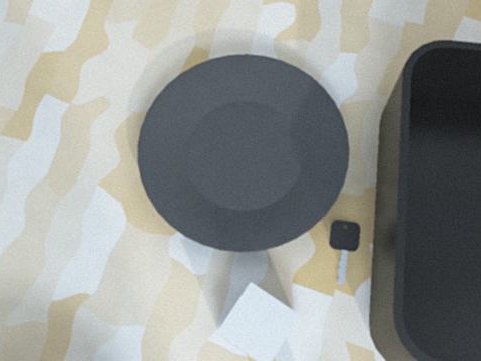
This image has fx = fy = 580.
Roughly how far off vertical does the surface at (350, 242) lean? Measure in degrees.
~90°.

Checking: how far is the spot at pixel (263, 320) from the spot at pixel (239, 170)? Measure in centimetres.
~13.7cm.

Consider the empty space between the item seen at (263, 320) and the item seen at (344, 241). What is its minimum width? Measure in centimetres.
~4.5cm.

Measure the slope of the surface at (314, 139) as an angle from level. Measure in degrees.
~24°.

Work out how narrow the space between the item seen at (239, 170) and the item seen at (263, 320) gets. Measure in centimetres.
~2.8cm.

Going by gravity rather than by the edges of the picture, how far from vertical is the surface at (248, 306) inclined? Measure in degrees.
~90°.

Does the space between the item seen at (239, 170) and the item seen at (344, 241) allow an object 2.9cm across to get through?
No.

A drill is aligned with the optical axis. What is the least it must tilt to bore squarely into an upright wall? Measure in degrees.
~72°.

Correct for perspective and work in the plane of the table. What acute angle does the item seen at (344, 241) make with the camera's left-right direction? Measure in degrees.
~82°.

